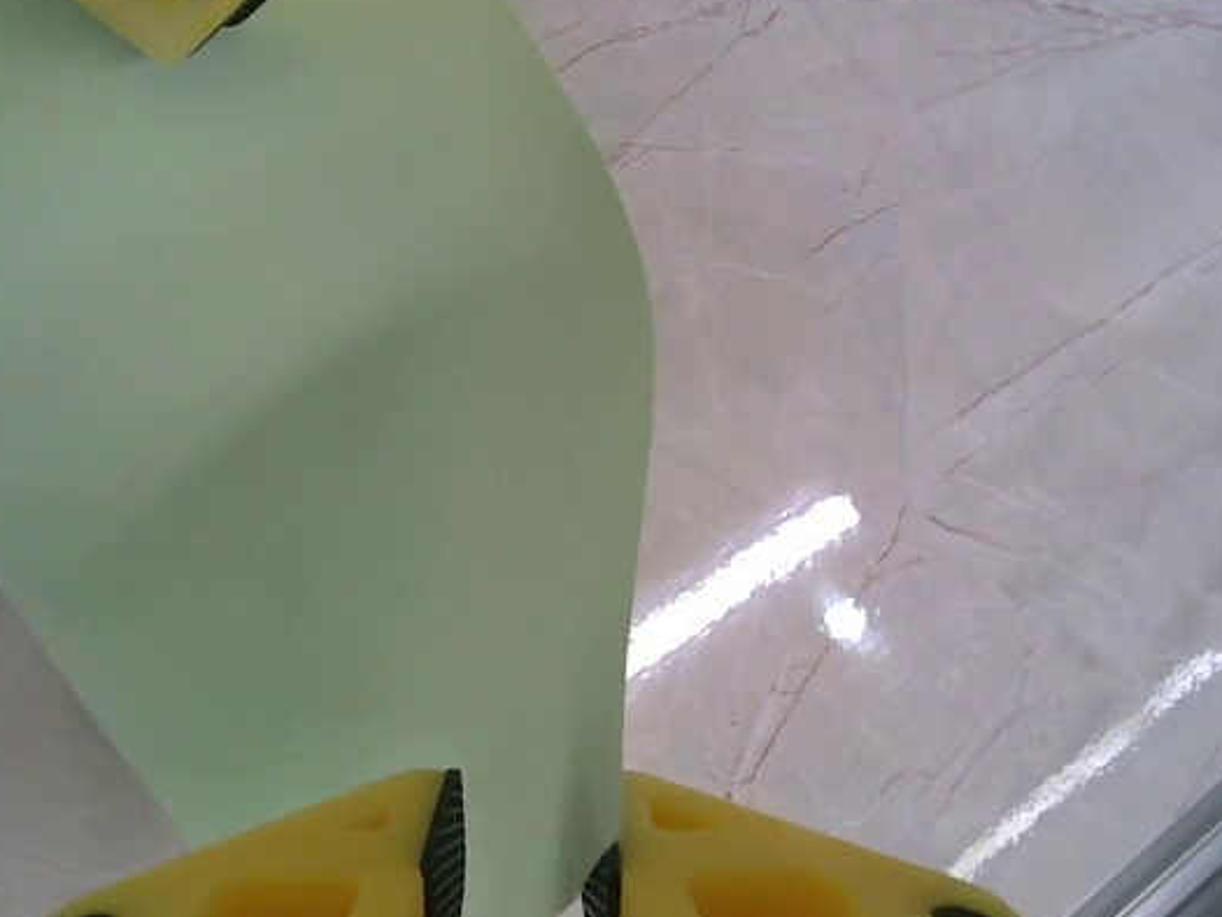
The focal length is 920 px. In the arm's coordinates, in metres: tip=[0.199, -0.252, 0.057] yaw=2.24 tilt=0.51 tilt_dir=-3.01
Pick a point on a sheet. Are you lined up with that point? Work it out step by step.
Sheet: pixel (294, 422)
Spot straight below the gripper: (435, 702)
Offset right in the image: about -0.021 m
Offset up in the image: about 0.042 m
Image right, in the arm's axes = (cos(yaw), sin(yaw)) = (cos(2.24), sin(2.24)) = (-0.620, 0.784)
Image up, in the arm's axes = (-sin(yaw), cos(yaw)) = (-0.784, -0.620)
Move = offset right * image right + offset up * image up = -0.021 * (-0.620, 0.784) + 0.042 * (-0.784, -0.620) = (-0.020, -0.043) m
New position = tip + move = (0.199, -0.252) + (-0.020, -0.043) = (0.179, -0.295) m
Distance to move = sqrt((-0.020)^2 + (-0.043)^2) = 0.047 m
Lined up (within 0.02 m)? 0.047 >= 0.02, so no
